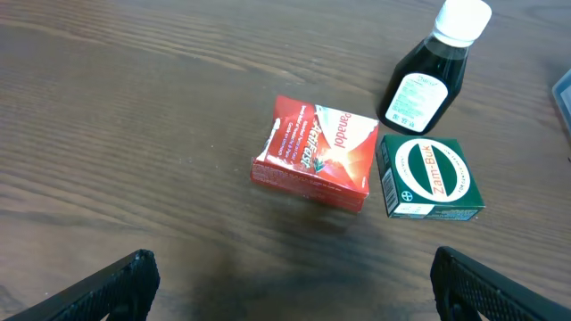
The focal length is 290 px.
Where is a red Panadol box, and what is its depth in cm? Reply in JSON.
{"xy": [314, 153], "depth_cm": 20.9}
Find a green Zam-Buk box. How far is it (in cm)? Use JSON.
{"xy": [431, 176], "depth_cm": 21.4}
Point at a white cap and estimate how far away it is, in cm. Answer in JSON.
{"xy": [462, 21], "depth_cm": 18.7}
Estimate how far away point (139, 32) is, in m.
0.325
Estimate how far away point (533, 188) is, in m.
0.244
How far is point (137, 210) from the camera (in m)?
0.207
